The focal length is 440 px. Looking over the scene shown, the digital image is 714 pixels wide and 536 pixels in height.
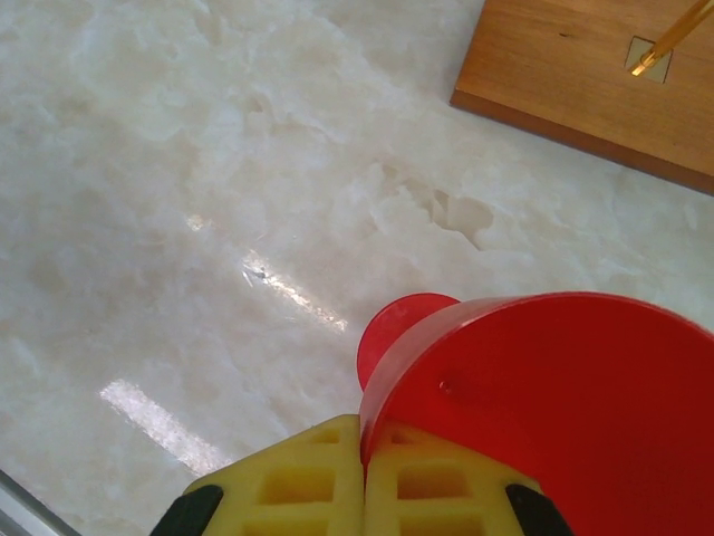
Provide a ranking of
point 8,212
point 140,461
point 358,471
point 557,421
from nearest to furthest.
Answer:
point 358,471
point 557,421
point 140,461
point 8,212

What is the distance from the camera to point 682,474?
4.09 inches

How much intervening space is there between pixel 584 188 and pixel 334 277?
16.7 cm

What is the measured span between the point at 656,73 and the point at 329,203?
213 millimetres

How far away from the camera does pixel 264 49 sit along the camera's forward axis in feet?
0.94

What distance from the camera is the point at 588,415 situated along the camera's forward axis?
117 mm

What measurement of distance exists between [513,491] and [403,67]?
278 mm

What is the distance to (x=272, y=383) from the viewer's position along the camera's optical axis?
0.838ft

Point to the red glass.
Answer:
[558,391]

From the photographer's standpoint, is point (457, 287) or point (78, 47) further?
point (78, 47)

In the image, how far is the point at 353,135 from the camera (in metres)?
0.28

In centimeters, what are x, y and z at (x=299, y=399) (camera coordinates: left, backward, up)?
(3.3, -25.4, -7.3)

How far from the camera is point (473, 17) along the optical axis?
291mm

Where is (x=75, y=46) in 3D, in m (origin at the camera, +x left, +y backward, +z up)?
(0.186, -0.286, 0.149)

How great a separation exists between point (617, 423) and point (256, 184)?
0.23 metres

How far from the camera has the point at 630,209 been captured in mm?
272

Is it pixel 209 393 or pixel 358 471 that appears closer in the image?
pixel 358 471

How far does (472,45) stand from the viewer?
10.46 inches
